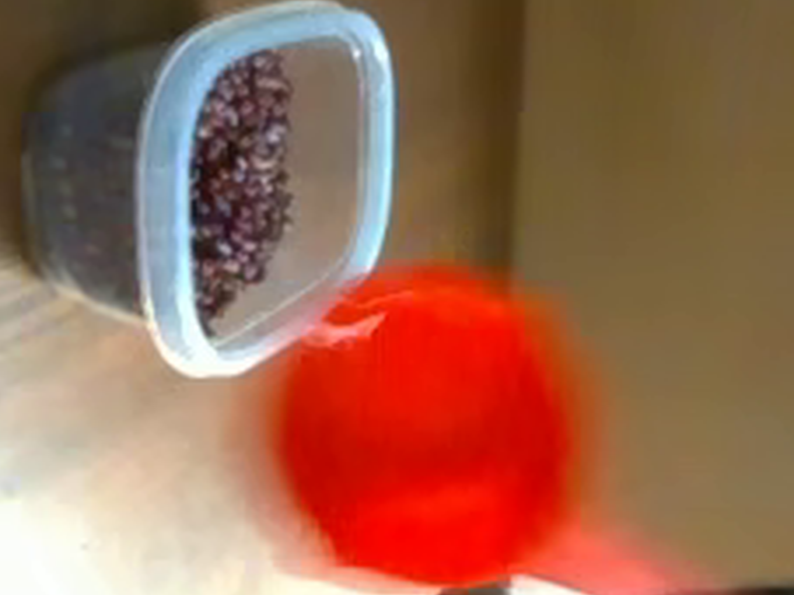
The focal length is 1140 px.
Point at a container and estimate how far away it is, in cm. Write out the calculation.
Location: (120, 106)
Endpoints: (208, 22), (208, 376)
Size in the image = 376 - 22 = 354 px
Physical size: about 11.2 cm
Distance from the camera = focal length * physical size / size in the image = 1140 * 11.2 / 354 = 36.1 cm
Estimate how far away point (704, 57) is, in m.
0.80
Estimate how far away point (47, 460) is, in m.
0.42
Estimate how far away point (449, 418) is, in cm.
19.4
